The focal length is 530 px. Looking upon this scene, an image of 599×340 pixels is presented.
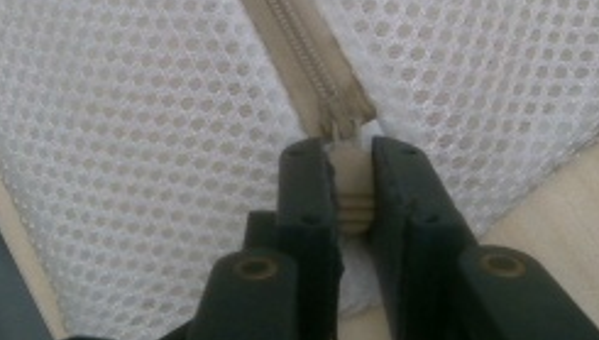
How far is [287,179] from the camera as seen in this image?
87 millimetres

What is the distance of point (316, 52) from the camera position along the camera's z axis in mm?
111

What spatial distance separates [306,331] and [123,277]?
0.178 feet

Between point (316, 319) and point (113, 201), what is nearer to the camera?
point (316, 319)

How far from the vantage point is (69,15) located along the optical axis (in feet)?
0.406

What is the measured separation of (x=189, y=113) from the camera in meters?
0.111

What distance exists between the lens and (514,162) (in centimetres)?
11.2

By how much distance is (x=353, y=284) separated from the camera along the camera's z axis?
0.105 meters

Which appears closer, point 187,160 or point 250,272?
point 250,272

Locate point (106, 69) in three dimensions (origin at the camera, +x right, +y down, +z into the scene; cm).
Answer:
(-4.3, -2.3, 11.8)

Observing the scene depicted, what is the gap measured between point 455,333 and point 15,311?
0.172 m

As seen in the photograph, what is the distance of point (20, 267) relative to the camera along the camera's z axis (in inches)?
5.45

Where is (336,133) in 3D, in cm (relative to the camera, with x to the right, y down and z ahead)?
(0.7, -0.7, 10.6)

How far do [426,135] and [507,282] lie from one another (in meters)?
0.048

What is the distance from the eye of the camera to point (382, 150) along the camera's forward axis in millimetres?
95

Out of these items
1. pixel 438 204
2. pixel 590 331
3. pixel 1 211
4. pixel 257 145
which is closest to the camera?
pixel 590 331

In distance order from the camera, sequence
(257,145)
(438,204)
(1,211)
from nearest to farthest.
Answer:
1. (438,204)
2. (257,145)
3. (1,211)

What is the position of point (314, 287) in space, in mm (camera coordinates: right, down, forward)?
(2, 17, 77)

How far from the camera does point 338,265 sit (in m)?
0.080

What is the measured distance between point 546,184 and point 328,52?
0.180 feet

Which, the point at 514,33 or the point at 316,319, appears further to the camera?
the point at 514,33

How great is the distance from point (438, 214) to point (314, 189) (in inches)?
0.76
